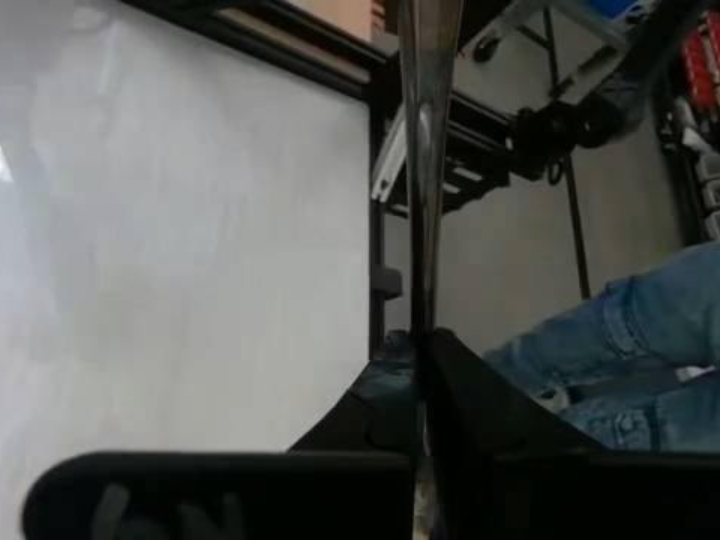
Relative to the camera, the surface at x=296, y=146 sits at a depth of 47.3 centimeters.
Of the surface at x=473, y=248 and the surface at x=176, y=113, the one in front from the camera's view is the surface at x=176, y=113.
Between the surface at x=417, y=33 and the surface at x=680, y=213, the lens is nearest to the surface at x=417, y=33.
Measured point to point, the surface at x=473, y=248 and the surface at x=680, y=213 are 179.9 centimeters apart.
The distance between the lens and the surface at x=653, y=171 is 270.9 centimeters.
Measured from the camera, the surface at x=90, y=402 is 32.2 centimeters away.
